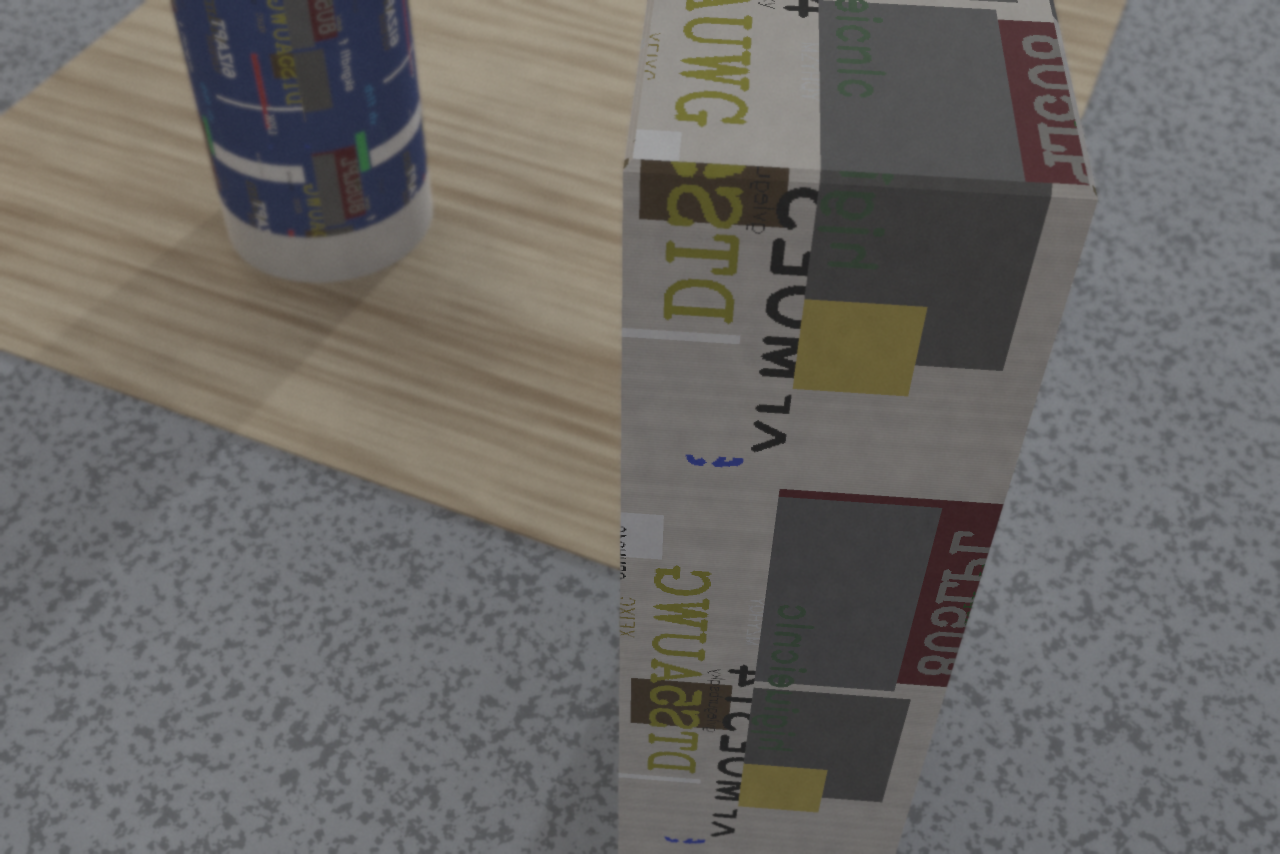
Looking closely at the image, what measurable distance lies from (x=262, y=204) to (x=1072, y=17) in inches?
10.62

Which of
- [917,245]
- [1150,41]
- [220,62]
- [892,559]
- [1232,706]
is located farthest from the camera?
[1150,41]

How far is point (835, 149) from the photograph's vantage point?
123 mm

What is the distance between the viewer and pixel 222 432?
1.110ft

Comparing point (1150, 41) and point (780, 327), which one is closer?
point (780, 327)

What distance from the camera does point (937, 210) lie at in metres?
0.122

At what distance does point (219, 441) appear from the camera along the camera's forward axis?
33.6 cm

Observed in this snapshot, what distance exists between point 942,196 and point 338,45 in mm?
236

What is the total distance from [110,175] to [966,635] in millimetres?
265

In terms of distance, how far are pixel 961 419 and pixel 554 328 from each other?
0.753ft

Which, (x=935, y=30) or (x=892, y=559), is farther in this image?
(x=892, y=559)

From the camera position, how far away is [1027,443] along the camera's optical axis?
339 millimetres

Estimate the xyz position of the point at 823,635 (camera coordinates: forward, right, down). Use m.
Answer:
(0.169, 0.022, 0.024)

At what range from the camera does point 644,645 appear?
173 millimetres

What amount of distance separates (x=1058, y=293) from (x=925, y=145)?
18mm

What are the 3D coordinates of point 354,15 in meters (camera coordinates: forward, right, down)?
(0.324, -0.064, -0.093)

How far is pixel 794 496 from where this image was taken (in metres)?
0.151

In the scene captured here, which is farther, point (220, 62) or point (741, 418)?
point (220, 62)

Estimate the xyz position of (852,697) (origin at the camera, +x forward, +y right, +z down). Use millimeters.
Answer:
(178, 26, 33)

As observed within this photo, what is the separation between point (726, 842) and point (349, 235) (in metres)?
0.209

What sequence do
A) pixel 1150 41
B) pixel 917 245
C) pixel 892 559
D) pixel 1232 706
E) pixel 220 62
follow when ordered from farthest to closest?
1. pixel 1150 41
2. pixel 220 62
3. pixel 1232 706
4. pixel 892 559
5. pixel 917 245

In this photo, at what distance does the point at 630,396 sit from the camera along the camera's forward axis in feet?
0.465

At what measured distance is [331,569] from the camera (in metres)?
0.311
